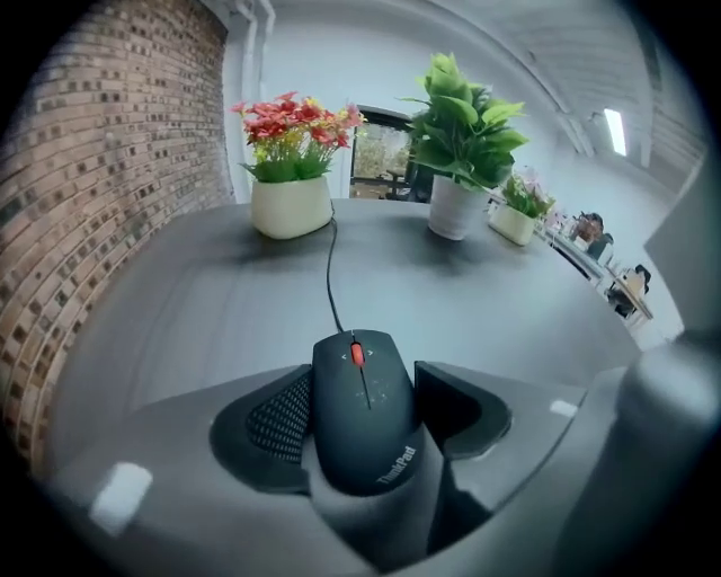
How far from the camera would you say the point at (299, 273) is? approximately 193 mm
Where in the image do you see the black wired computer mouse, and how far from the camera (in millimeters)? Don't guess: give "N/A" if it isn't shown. (366, 423), 63 mm
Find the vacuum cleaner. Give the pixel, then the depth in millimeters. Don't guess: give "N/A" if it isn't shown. N/A
